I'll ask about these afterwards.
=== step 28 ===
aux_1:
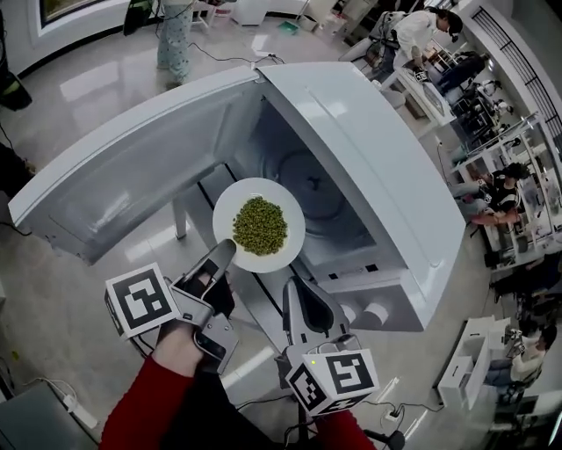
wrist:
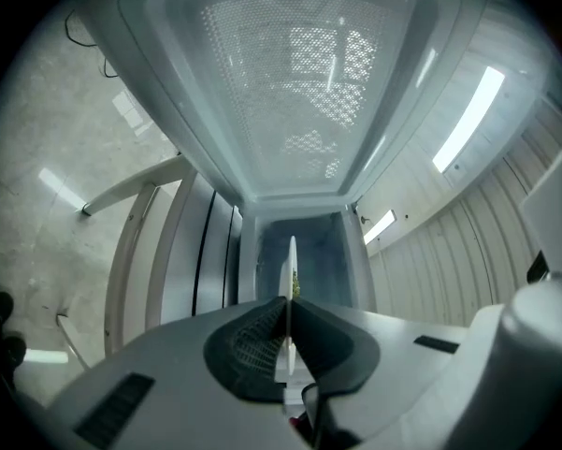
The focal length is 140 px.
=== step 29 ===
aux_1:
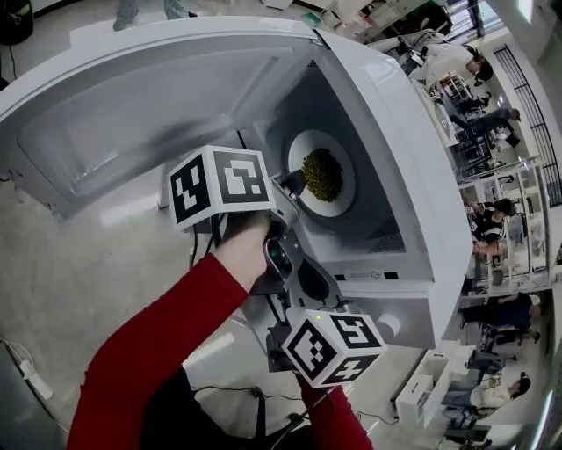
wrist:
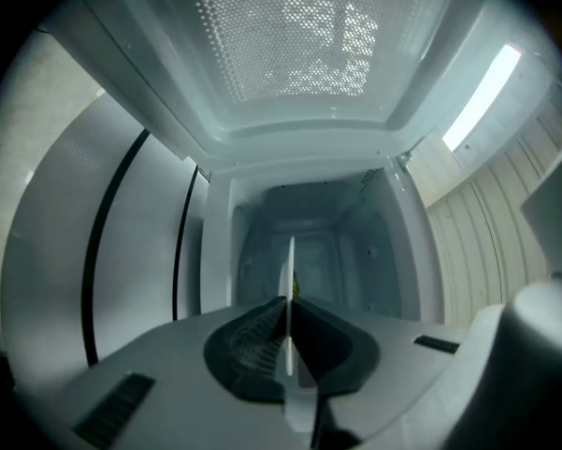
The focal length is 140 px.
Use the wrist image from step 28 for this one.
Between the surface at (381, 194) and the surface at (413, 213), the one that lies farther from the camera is the surface at (381, 194).
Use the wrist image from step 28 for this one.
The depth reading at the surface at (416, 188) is 112 cm.
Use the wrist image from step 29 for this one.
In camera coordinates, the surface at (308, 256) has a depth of 30 cm.
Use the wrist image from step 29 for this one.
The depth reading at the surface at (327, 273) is 28 cm.
